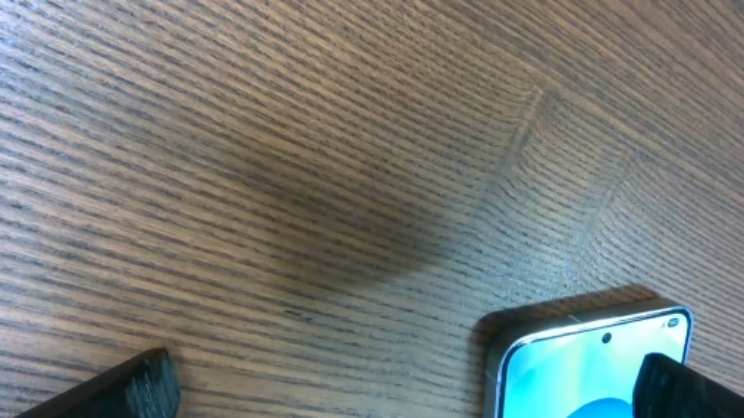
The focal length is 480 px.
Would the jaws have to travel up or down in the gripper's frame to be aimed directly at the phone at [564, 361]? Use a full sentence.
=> To aim directly at the phone at [564, 361], the end effector must shift, in its own frame, down.
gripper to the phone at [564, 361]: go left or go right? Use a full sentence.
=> To reach the phone at [564, 361], the hand has to go right.
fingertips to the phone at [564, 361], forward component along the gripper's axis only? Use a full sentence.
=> Along the gripper's pointing direction, the phone at [564, 361] lies ahead of the fingertips by 28 millimetres.
